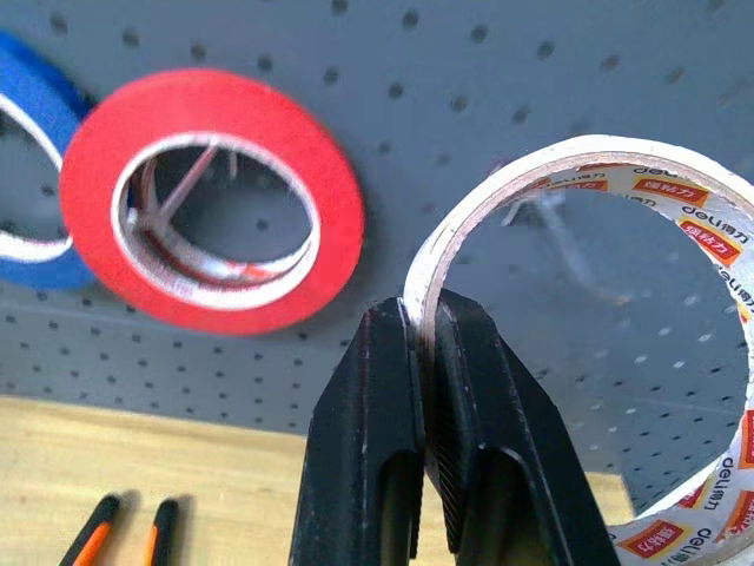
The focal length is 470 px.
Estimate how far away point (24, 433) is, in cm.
31.2
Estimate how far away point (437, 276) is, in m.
0.083
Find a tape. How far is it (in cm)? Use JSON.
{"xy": [160, 112], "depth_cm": 17.0}
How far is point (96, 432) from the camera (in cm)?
31.7
